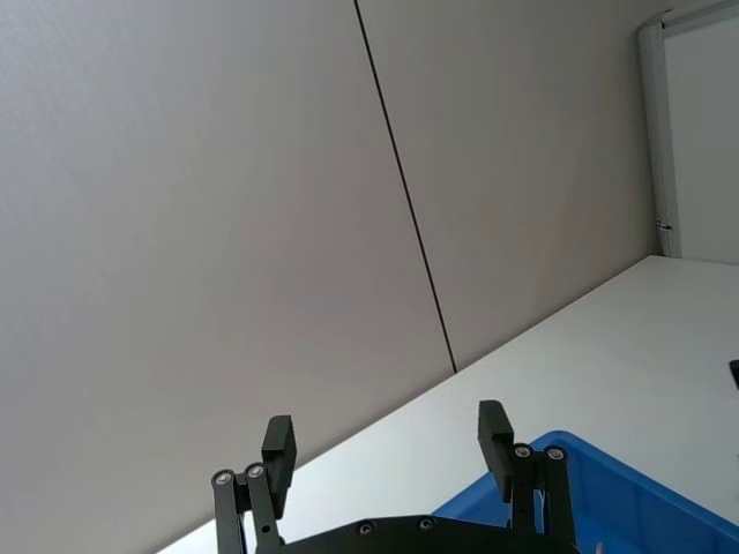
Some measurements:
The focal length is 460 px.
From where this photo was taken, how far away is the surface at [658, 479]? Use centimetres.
37.1
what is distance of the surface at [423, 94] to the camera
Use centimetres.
52.8
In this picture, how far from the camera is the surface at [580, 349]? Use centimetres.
57.5
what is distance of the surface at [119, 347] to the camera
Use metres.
0.419
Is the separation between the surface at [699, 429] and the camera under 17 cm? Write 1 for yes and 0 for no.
0
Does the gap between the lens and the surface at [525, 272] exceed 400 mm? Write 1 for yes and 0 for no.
1
